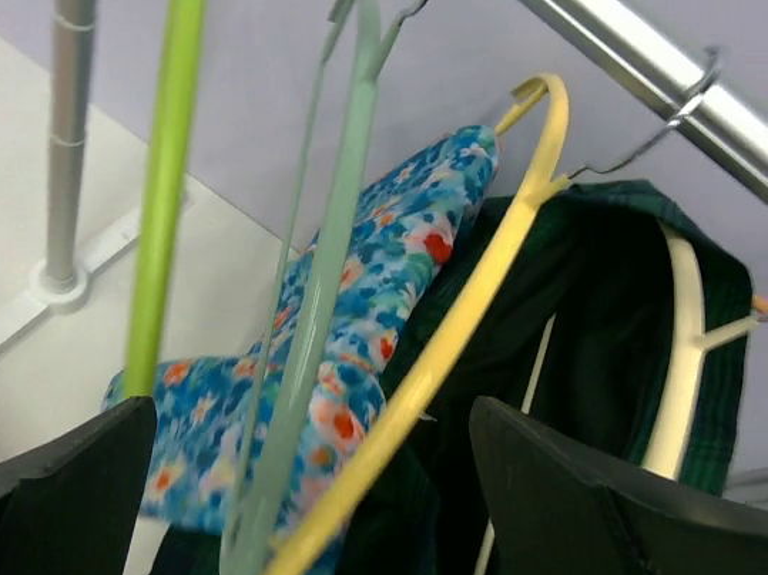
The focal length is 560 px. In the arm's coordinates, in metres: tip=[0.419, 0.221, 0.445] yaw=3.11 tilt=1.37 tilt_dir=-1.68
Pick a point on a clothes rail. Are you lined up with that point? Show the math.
Clothes rail: pixel (620, 41)
Where the gripper would land if it went straight down: (213, 502)
Gap right in the image ≈ 0.077 m
Gap up in the image ≈ 0.104 m
Image right, in the arm's axes = (cos(yaw), sin(yaw)) = (cos(3.11), sin(3.11)) = (-1.000, 0.032)
Image up, in the arm's axes = (-sin(yaw), cos(yaw)) = (-0.032, -1.000)
Move = gap right * image right + gap up * image up = 0.077 * (-1.000, 0.032) + 0.104 * (-0.032, -1.000) = (-0.080, -0.102) m
New position = tip + move = (0.419, 0.221) + (-0.080, -0.102) = (0.339, 0.119) m
Distance to move = sqrt((-0.080)^2 + (-0.102)^2) = 0.130 m
Lined up (within 0.02 m)? 0.130 >= 0.02, so no
